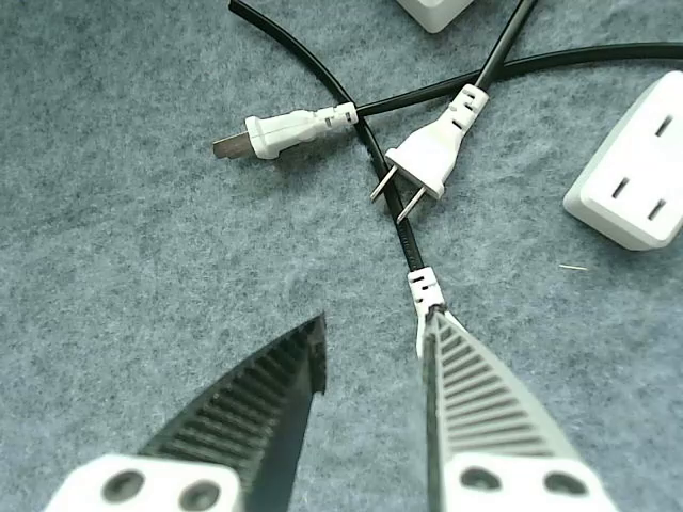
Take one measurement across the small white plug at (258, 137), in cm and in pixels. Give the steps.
Actual size: about 4.6 cm
Endpoints: (213, 144), (338, 126)
Apparent size = sqrt((338 - 213)^2 + (144 - 126)^2) = 126 px
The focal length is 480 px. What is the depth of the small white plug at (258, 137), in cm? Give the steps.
Distance = focal length * actual size / apparent size = 480 * 4.6 / 126 = 17.5 cm
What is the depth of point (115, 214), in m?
0.204
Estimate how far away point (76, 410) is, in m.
0.204
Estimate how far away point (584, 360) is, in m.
0.162
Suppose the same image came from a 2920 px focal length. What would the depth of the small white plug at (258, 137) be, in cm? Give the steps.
Distance = focal length * actual size / apparent size = 2920 * 4.6 / 126 = 106.6 cm
